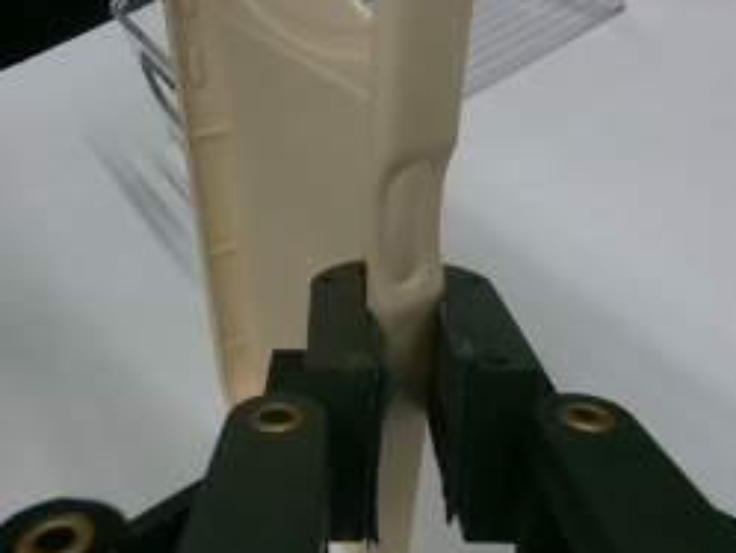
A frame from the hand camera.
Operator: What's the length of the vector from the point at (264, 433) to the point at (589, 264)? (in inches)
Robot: 8.2 inches
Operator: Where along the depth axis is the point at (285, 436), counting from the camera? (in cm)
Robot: 6.5 centimeters
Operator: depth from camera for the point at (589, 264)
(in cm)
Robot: 25.0 centimeters
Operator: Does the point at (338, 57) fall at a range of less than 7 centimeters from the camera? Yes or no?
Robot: No
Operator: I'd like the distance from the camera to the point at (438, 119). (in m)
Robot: 0.069 meters
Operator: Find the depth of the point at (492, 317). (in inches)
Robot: 3.3 inches
